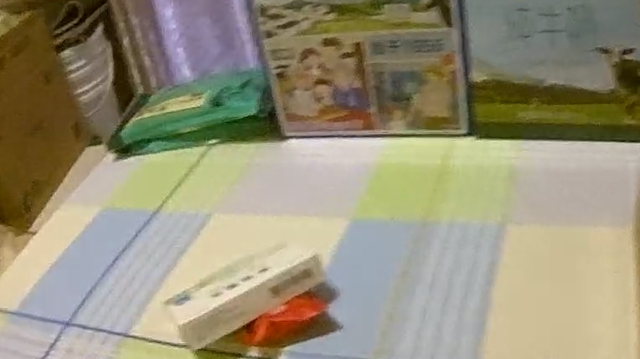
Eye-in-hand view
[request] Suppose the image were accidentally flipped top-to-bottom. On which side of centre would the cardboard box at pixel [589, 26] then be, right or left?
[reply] right
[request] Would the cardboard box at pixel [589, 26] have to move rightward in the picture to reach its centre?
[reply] no
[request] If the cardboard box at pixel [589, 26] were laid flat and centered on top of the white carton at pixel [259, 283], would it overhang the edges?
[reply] yes
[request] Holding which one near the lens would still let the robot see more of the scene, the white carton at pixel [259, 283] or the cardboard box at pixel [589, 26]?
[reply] the white carton
